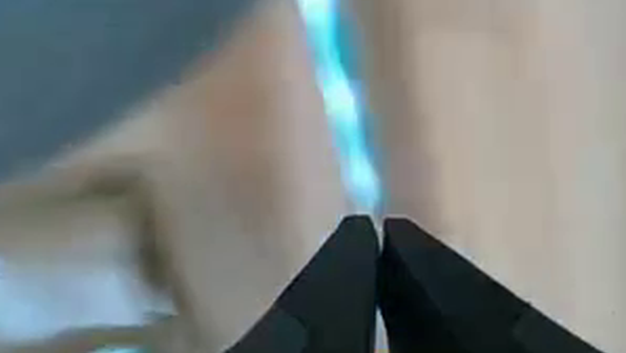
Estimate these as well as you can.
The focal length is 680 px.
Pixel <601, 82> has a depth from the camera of 0.240 m.
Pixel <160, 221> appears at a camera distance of 0.213 m.
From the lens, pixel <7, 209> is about 0.196 m away.
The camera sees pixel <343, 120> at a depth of 0.221 m.
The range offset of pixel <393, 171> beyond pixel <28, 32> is 0.032 m.
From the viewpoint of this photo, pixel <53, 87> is 0.200 m away.
